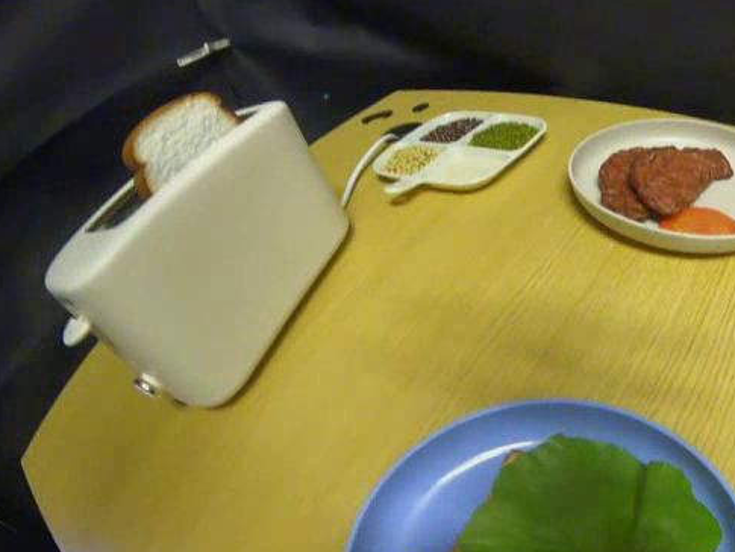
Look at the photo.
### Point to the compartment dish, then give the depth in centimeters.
x=459, y=152, 49.6 cm

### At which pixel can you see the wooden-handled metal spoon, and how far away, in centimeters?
not found

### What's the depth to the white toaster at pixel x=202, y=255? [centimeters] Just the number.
32.6

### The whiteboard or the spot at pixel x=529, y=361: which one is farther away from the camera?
whiteboard not visible

